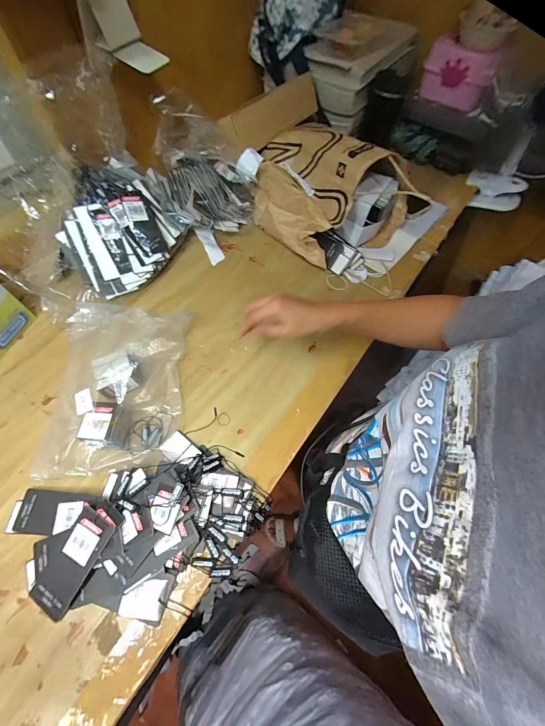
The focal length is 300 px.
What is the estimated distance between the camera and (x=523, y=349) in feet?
0.695

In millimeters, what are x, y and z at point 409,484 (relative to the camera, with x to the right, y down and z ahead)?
(109, 98, 239)

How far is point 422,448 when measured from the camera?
0.250 metres

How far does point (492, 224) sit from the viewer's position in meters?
1.022

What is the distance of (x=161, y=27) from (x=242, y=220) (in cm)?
54.6

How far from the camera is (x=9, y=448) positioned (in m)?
0.420

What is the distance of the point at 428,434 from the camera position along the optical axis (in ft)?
0.819

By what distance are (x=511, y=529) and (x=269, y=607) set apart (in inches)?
37.98

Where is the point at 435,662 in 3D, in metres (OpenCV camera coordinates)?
(0.091, 0.168, 0.168)

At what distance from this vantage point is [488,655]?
0.456 feet

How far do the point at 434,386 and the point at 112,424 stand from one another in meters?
0.379

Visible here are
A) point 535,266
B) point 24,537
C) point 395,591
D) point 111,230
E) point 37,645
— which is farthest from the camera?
point 535,266

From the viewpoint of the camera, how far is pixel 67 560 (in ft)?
1.131

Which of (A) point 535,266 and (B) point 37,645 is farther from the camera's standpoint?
(A) point 535,266

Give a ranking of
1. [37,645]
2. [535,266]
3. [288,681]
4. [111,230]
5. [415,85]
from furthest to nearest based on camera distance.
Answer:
[415,85] > [535,266] > [288,681] > [111,230] > [37,645]

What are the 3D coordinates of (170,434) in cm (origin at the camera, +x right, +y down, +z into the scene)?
(-14.9, 10.4, 43.6)

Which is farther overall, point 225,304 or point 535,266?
point 535,266

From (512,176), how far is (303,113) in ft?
1.706

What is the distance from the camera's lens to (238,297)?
565 mm

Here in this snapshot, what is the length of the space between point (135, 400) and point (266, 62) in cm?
82.8

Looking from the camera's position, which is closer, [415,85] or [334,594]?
[334,594]

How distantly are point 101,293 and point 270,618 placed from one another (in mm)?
915

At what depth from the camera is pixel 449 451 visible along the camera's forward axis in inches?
8.99
